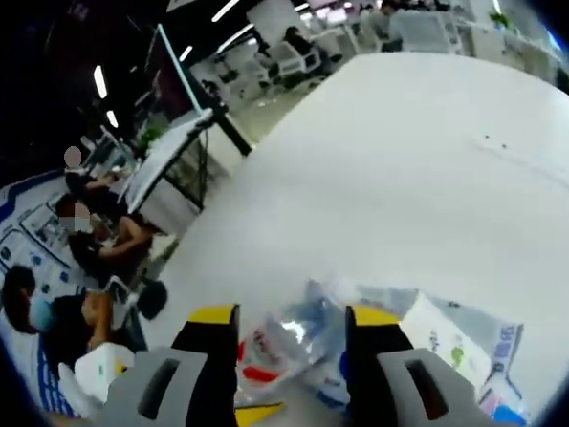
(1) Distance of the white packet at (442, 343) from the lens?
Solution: 68 millimetres
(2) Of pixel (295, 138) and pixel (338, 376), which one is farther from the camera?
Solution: pixel (295, 138)
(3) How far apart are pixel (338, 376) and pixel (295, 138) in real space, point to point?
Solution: 414 millimetres
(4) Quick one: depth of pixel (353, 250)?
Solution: 210 millimetres
